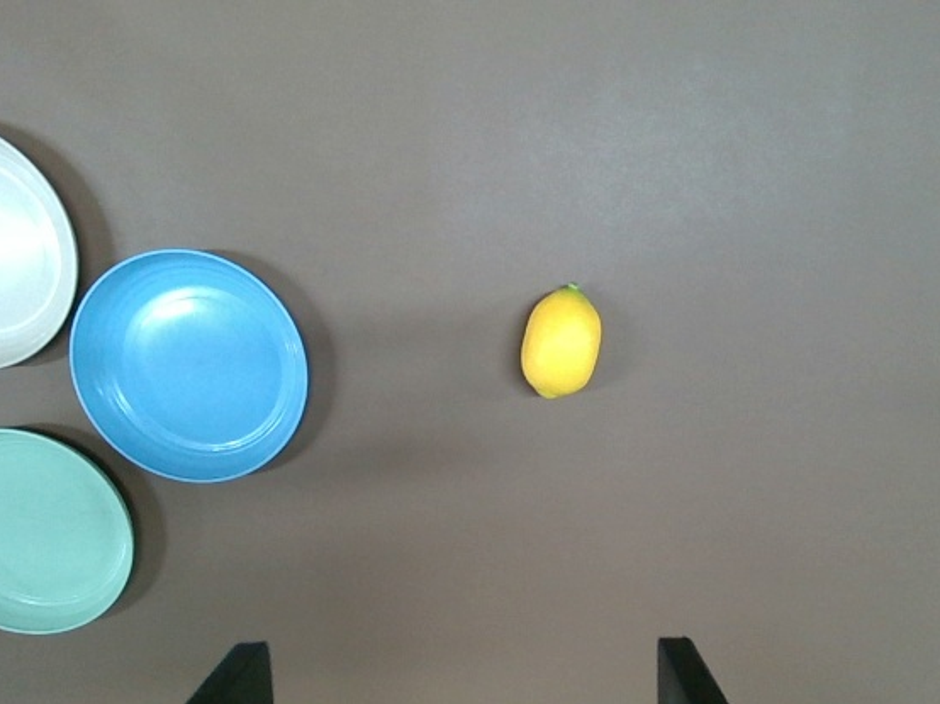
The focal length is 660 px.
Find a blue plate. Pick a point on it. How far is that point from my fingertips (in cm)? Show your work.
Where the fingertips would meet: at (466, 648), depth ≈ 16.4 cm
Blue plate: at (187, 355), depth ≈ 56.8 cm
Forward = object depth - fingertip depth = 56.8 - 16.4 = 40.4 cm
Right of the fingertips ≈ -26.9 cm
Down from the fingertips ≈ -10.7 cm
Distance = sqrt(forward^2 + right^2 + down^2) = sqrt(40.4^2 + (-26.9)^2 + (-10.7)^2) = 49.7 cm
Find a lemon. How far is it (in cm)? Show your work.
Position in the image: (560, 348)
Opposite edges: (550, 397), (573, 284)
Apparent size = sqrt((573 - 550)^2 + (397 - 284)^2) = 115 px
Physical size ≈ 9.3 cm
Distance from the camera = focal length * physical size / apparent size = 660 * 9.3 / 115 = 53.4 cm
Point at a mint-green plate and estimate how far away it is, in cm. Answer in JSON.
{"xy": [48, 526], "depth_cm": 60.6}
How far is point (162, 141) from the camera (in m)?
0.53
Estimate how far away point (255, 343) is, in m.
0.56
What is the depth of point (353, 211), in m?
0.55
